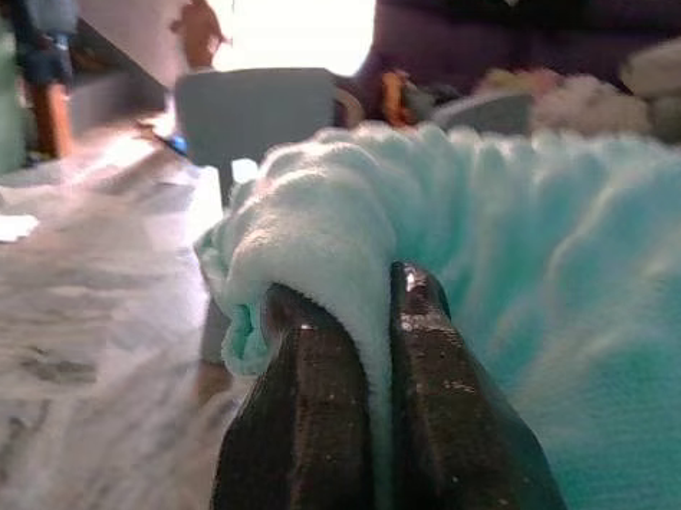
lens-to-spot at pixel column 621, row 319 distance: 94 mm
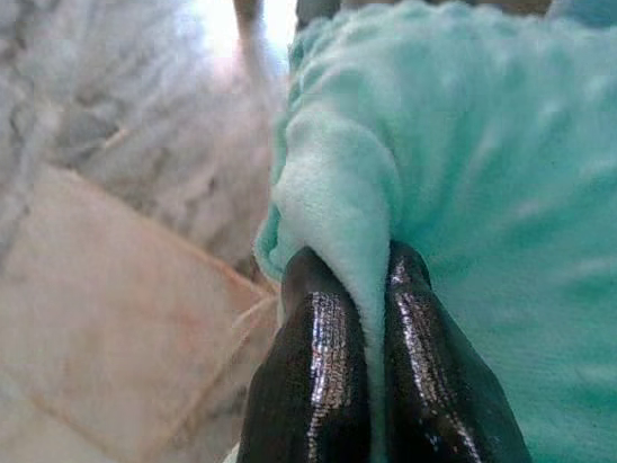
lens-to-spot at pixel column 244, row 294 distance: 516 mm
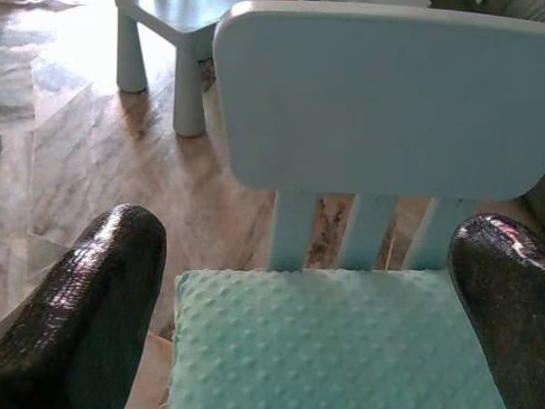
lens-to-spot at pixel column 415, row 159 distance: 455 mm
